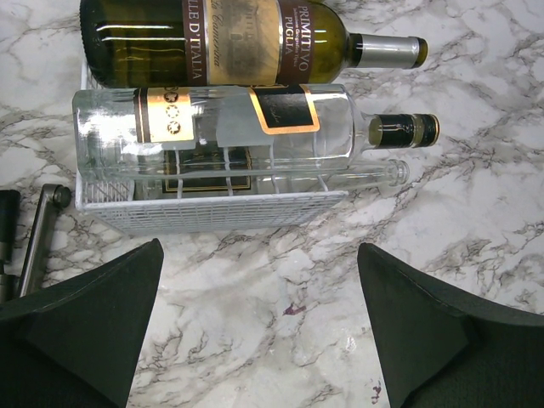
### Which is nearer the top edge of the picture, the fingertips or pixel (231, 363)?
the fingertips

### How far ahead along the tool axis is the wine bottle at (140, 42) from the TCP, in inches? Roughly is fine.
7 inches

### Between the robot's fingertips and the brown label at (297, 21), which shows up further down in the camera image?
the robot's fingertips

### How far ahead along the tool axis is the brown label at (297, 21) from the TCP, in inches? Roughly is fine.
8 inches

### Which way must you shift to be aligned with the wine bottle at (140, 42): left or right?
left

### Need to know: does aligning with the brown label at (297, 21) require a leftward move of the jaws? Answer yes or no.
no

